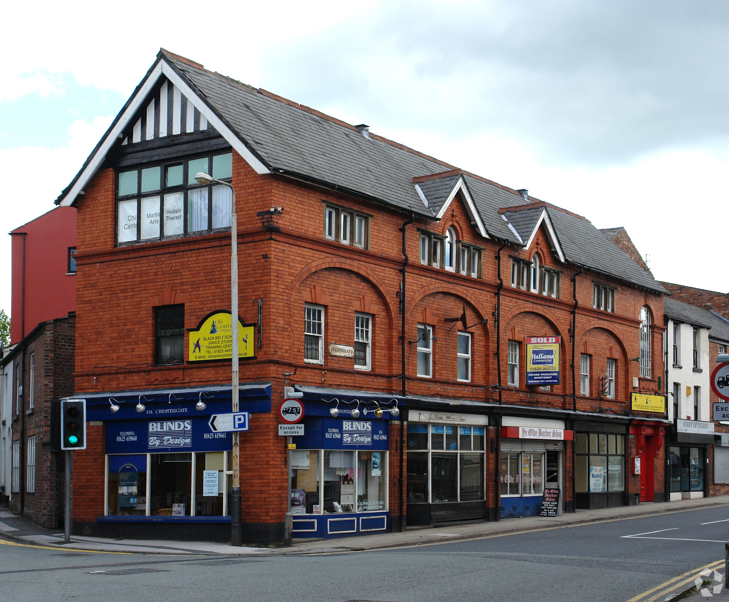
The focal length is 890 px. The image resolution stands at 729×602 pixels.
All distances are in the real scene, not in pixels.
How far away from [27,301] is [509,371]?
21.4m

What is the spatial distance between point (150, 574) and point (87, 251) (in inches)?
511

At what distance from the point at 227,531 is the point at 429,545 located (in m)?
5.12

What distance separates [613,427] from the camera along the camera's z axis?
3756 centimetres

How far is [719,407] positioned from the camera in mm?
14188

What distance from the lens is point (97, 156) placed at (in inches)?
1009

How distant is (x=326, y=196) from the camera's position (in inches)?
969

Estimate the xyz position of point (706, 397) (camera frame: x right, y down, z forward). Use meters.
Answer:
(18.33, 5.18, 47.66)

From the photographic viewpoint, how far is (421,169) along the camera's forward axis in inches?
1282

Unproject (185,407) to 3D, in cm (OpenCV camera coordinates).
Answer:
(-471, 282, 2344)

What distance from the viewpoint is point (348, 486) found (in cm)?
2442

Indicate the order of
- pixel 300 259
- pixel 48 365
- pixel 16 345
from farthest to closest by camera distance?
pixel 16 345 → pixel 48 365 → pixel 300 259

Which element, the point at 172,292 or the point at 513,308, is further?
the point at 513,308

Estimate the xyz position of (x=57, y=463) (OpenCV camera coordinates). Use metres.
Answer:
(-9.41, 4.98, 27.23)

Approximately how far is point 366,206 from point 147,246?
6.33 metres

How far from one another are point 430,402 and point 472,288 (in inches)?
191

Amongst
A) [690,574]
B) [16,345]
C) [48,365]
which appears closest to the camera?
[690,574]

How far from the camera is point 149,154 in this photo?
2516cm

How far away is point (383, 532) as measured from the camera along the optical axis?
25.1 metres

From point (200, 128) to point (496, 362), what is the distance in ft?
42.7

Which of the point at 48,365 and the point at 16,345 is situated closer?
the point at 48,365

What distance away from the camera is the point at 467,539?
2397 centimetres

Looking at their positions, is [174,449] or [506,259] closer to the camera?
[174,449]
